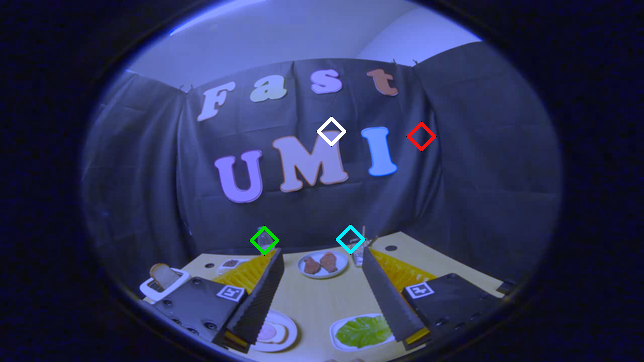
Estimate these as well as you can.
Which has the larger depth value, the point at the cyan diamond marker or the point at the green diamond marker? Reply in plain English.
Between the point at the green diamond marker and the point at the cyan diamond marker, the one that lies farther from the camera is the point at the cyan diamond marker.
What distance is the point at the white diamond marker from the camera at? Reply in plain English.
The point at the white diamond marker lies at roughly 800mm from the camera.
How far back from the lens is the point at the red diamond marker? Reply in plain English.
Seen from the camera, the point at the red diamond marker lies at a depth of 784mm.
